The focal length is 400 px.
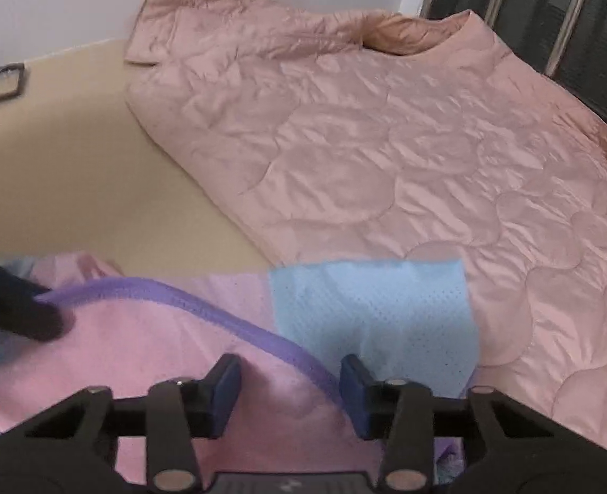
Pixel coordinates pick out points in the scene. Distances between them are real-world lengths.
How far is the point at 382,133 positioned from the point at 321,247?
0.515 feet

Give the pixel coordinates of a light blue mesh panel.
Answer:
(367, 305)

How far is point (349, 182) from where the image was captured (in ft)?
0.89

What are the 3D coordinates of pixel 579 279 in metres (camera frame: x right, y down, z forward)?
(0.210, 0.021, 0.247)

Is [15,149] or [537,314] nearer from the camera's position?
[537,314]

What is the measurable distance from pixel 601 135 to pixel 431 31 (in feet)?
1.00

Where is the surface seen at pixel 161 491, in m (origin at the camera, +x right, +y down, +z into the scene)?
(-0.022, 0.037, 0.050)

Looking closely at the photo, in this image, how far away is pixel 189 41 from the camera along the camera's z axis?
456 mm

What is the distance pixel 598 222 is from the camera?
0.31 meters

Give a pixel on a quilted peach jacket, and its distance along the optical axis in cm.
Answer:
[400,141], 32.9 cm

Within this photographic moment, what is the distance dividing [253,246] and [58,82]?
34.2 cm

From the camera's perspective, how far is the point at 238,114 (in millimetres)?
314

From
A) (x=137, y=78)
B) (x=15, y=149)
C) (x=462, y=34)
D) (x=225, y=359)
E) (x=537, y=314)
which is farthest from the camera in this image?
(x=462, y=34)

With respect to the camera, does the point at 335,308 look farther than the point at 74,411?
Yes

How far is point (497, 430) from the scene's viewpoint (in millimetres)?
66

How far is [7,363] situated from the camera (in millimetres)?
133

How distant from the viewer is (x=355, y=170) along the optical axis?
0.28 meters

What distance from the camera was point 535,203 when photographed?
306mm

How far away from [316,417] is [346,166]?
0.19 metres
